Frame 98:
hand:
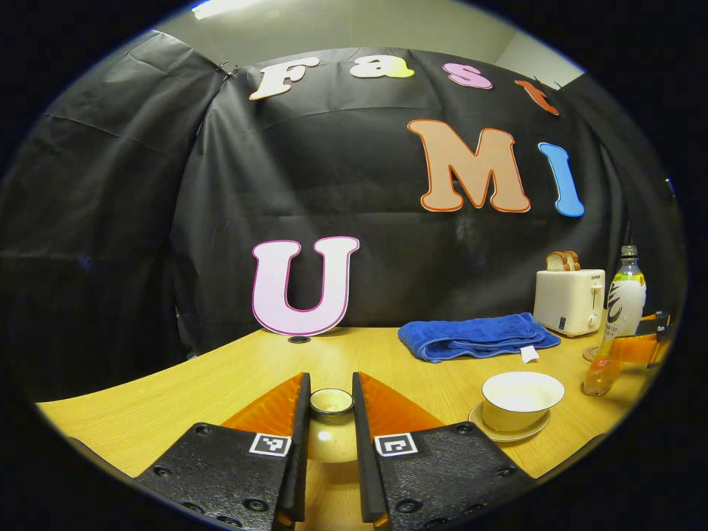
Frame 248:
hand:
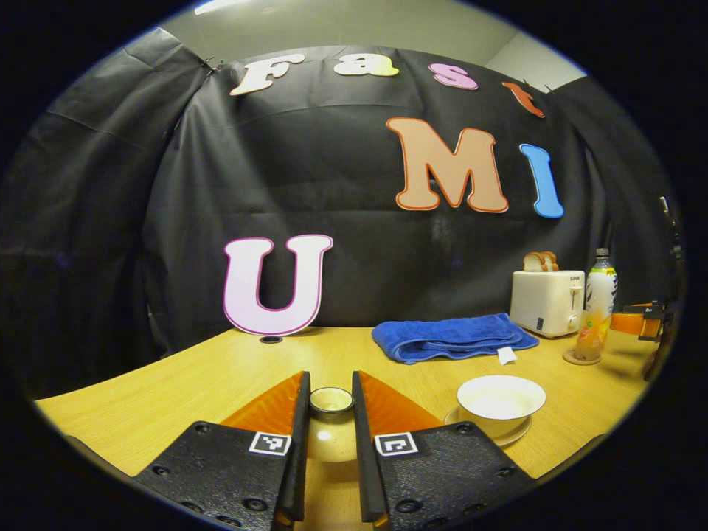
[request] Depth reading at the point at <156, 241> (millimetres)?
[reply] 502 millimetres
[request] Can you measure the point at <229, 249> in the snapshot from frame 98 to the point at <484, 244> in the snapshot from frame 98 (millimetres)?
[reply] 731 millimetres
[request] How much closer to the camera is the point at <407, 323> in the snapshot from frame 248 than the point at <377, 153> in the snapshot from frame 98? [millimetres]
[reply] 96 millimetres
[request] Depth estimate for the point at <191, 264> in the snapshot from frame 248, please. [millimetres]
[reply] 547 millimetres
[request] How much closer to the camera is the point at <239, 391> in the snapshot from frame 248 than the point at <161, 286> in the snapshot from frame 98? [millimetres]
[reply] 278 millimetres
